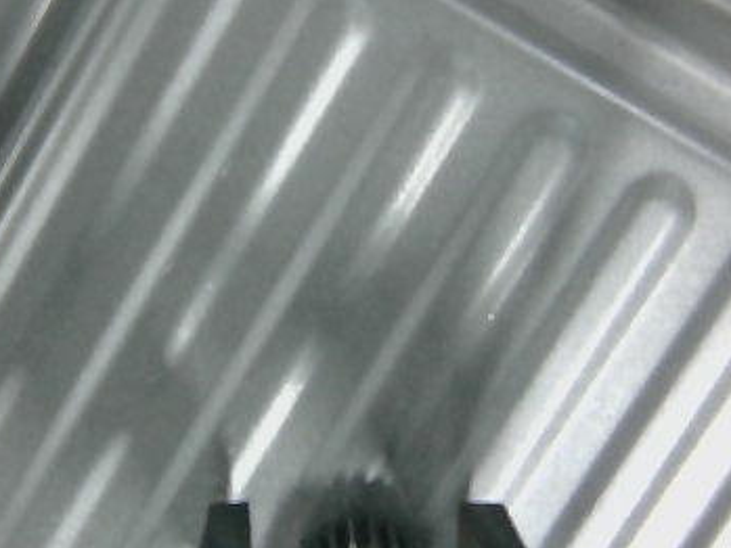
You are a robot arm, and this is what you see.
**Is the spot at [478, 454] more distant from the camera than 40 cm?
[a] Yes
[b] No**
[b]

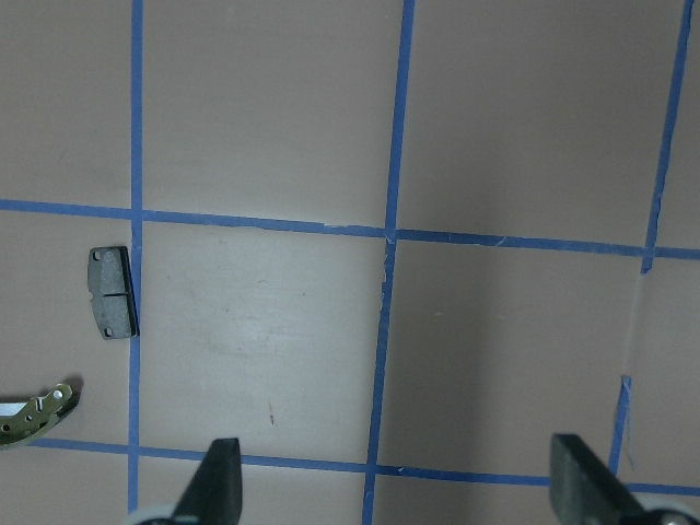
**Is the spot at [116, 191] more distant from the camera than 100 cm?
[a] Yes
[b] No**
[b]

